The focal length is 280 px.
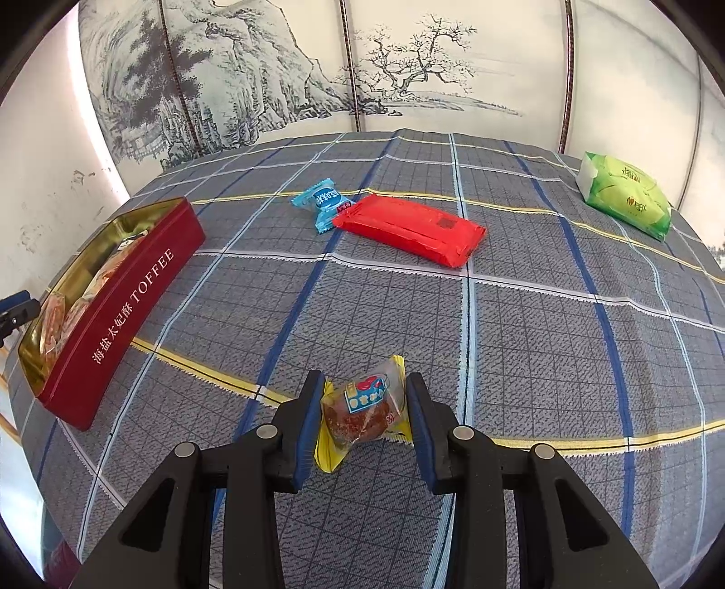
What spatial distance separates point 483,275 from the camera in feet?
0.584

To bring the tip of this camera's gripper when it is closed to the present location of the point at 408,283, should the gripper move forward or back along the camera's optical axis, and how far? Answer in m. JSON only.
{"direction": "forward", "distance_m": 0.051}

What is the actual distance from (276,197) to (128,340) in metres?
0.219

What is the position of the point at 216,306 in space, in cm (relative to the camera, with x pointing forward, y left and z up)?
(18.5, 10.8, 0.0)

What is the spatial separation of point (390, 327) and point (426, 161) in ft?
0.899

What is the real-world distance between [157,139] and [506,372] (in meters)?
1.071

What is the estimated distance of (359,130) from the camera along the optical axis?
1.910 feet

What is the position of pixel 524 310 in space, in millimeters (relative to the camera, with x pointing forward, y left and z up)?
(155, -101, -2)

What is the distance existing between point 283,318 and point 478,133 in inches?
23.79

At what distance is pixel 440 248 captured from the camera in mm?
182

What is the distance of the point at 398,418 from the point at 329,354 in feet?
0.193

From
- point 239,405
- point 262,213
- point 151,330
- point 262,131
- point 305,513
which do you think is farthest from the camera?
point 262,131

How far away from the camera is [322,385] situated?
10.9cm

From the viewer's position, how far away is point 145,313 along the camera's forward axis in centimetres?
18.5

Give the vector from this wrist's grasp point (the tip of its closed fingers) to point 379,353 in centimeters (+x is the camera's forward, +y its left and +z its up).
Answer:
(1.8, -0.8, 1.2)

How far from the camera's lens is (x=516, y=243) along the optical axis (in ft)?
0.645

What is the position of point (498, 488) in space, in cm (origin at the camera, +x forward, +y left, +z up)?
(5.2, -3.3, -4.4)

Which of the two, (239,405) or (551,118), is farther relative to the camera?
(551,118)

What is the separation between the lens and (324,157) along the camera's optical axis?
0.371 meters

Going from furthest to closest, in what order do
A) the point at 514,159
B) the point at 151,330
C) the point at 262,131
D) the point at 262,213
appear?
1. the point at 262,131
2. the point at 514,159
3. the point at 262,213
4. the point at 151,330

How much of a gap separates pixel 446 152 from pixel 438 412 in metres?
0.384

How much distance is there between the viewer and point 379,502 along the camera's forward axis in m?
0.097

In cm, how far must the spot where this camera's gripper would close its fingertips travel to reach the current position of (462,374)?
5.0

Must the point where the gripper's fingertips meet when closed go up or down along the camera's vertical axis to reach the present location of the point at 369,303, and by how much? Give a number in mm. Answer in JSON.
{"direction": "up", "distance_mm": 39}

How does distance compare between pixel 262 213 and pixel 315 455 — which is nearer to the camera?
pixel 315 455

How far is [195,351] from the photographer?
159 mm

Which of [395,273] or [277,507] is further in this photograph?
[395,273]
